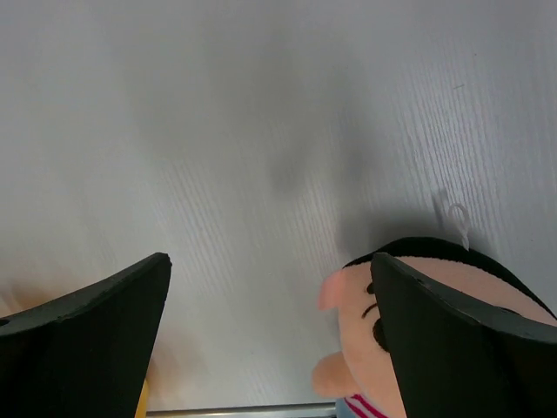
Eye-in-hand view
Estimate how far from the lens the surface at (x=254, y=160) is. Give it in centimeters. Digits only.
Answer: 25.1
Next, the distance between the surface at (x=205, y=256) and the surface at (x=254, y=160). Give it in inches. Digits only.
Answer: 3.6
